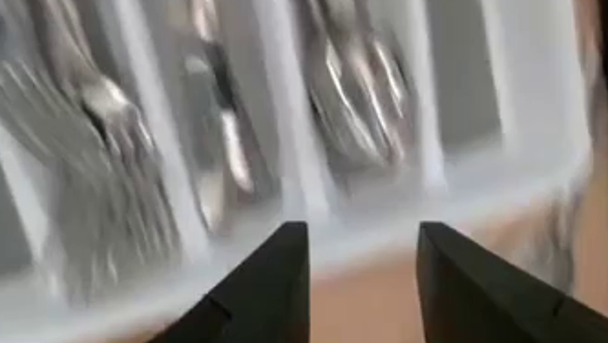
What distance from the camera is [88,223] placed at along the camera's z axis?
253 mm

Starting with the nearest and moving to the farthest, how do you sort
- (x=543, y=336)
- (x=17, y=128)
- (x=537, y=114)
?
1. (x=543, y=336)
2. (x=17, y=128)
3. (x=537, y=114)

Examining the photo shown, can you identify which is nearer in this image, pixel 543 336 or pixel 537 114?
pixel 543 336

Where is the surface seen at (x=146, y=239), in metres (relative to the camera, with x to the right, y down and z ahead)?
(-0.068, 0.030, 0.259)

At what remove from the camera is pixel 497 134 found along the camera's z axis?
1.004 feet

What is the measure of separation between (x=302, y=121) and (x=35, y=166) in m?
0.12

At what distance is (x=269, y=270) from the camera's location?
82 mm

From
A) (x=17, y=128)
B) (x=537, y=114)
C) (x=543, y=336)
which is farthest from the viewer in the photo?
(x=537, y=114)

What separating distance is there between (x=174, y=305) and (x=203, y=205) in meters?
0.05

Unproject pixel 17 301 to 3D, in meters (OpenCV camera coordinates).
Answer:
(-0.125, 0.057, 0.259)

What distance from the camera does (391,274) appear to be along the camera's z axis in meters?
0.32

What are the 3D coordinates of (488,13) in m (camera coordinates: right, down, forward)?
(0.092, -0.079, 0.291)

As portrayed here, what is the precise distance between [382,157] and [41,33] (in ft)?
0.51

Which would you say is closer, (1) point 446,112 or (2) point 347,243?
(2) point 347,243

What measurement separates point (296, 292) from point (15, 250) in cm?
23.1

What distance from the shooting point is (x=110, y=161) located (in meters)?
0.25

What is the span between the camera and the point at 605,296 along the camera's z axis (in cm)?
35.0

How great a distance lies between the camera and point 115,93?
247 millimetres

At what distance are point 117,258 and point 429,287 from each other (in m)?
0.19

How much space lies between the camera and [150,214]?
259 mm

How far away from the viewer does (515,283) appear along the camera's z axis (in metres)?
0.08

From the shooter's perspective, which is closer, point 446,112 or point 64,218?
point 64,218

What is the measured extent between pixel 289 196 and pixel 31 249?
0.394 ft
